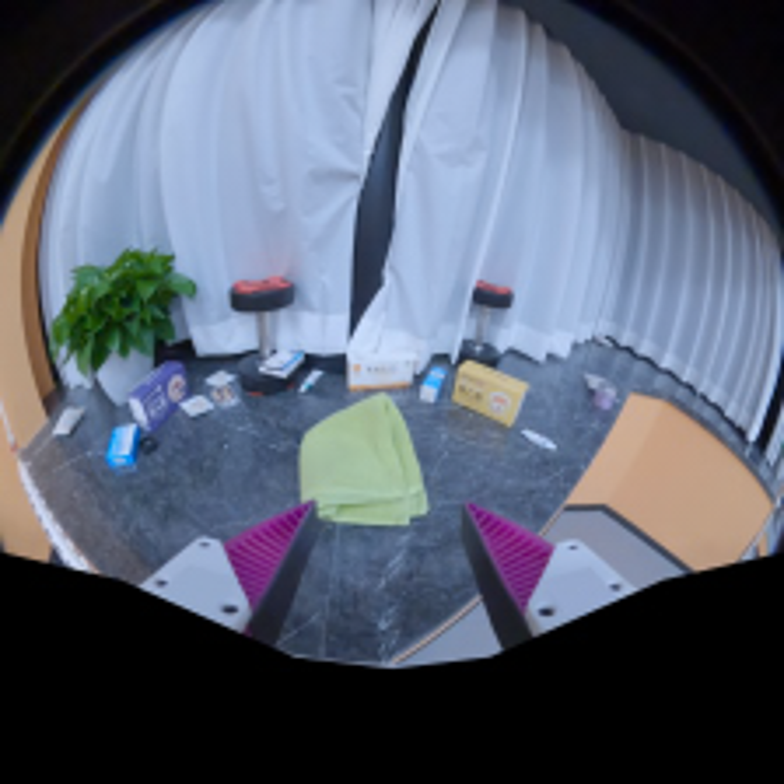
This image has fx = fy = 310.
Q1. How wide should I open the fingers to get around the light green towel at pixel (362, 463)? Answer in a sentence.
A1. The breadth of the light green towel at pixel (362, 463) is about 0.187 meters.

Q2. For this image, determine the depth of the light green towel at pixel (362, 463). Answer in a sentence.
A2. The distance from the camera to the light green towel at pixel (362, 463) is 0.481 meters.

